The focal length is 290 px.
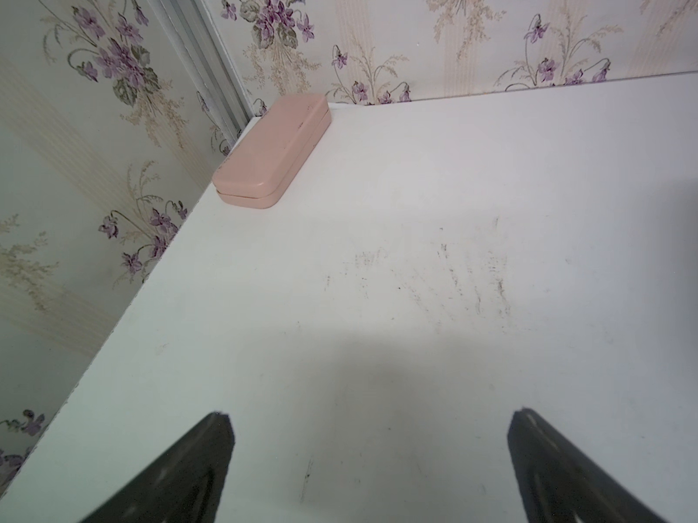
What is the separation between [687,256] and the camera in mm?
173

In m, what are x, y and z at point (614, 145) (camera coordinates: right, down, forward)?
(0.238, -0.097, 0.244)

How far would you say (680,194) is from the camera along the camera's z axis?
0.656 feet

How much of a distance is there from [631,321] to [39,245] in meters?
0.438

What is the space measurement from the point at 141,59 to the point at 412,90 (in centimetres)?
32.1

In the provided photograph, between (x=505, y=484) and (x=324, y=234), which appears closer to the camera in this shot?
(x=505, y=484)

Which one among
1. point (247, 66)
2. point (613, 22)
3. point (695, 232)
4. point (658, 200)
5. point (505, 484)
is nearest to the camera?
point (505, 484)

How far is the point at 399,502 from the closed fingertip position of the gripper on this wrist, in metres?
0.079

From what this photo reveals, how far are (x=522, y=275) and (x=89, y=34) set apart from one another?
0.434 meters

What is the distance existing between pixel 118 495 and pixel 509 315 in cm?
19.0

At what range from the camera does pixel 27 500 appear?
191 millimetres

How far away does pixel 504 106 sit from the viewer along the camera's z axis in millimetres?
313

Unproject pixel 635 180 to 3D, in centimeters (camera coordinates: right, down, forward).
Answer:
(22.9, -6.1, 21.6)

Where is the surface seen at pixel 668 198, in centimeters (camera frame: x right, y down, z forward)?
(24.0, -4.4, 20.0)

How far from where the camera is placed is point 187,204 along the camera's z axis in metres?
0.401

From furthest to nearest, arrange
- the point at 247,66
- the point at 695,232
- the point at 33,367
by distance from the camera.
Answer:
1. the point at 247,66
2. the point at 33,367
3. the point at 695,232

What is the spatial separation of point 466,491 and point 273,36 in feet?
1.566

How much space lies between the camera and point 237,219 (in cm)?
30.2

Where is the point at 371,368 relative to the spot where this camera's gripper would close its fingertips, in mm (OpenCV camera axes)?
(7, 13, 89)

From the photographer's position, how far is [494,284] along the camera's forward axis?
7.69 inches

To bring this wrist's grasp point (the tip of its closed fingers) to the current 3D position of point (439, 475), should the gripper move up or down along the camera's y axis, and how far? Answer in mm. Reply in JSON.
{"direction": "down", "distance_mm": 51}

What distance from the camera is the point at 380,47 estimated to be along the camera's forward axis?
367 millimetres

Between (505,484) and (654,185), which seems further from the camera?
(654,185)

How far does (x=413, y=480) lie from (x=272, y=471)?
0.077m

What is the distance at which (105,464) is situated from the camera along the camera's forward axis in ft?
0.629

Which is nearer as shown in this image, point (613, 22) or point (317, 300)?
point (317, 300)

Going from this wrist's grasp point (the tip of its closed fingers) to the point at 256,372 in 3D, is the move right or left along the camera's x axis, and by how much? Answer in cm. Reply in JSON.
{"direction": "left", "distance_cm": 6.8}
